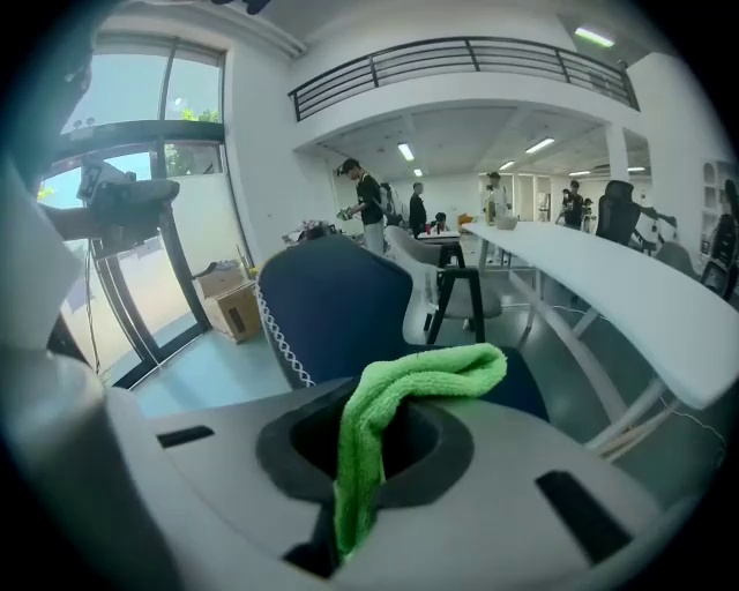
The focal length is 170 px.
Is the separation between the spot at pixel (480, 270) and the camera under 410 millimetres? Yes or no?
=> no
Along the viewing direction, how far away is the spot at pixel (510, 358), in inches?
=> Estimated at 16.9 inches.
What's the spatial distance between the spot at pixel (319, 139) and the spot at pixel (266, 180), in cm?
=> 111.1 centimetres
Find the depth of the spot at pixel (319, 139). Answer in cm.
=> That's 219.6 centimetres.
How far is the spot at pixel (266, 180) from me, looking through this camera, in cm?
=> Depth: 202.3 centimetres.
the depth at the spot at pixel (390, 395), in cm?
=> It's 7.9 centimetres away.
